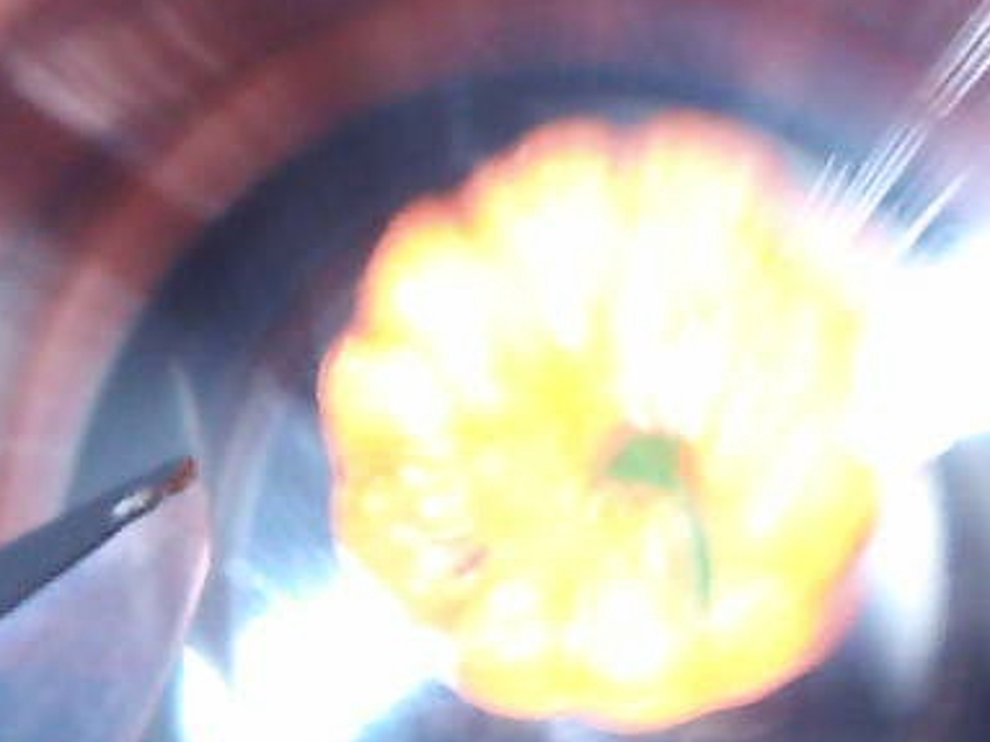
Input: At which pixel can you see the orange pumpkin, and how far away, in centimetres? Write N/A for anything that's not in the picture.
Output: column 600, row 425, 14.8 cm
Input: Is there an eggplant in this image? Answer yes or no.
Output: no
